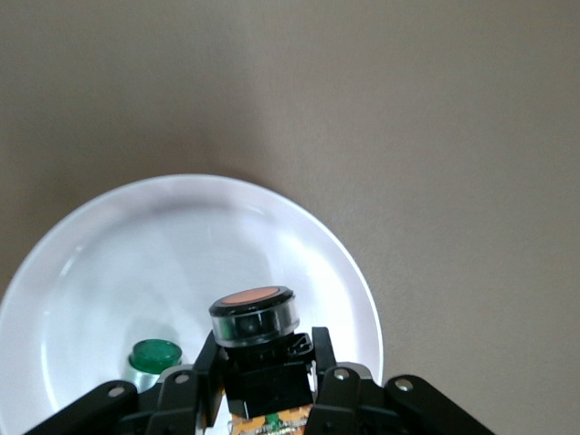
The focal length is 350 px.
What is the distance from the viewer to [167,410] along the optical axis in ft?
0.307

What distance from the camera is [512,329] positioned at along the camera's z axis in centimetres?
20.3

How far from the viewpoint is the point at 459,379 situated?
20.2 cm

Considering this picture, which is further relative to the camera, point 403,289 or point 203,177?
point 403,289

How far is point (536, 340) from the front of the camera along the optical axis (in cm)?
20.5

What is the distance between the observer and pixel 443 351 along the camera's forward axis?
201mm

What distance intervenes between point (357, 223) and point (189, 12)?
14.1 centimetres

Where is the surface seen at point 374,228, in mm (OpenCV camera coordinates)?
(47, 6, 194)

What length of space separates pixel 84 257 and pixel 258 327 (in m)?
0.105

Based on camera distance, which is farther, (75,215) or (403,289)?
(403,289)

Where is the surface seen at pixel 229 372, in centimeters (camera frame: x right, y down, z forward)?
(-2.2, 5.7, 12.9)

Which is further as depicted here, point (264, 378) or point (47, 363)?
point (47, 363)

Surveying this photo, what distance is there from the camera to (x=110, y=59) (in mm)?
179

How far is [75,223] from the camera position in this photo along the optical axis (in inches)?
6.57

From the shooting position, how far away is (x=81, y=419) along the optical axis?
95mm

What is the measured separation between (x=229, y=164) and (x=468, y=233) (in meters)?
0.138

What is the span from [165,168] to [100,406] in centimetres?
11.6

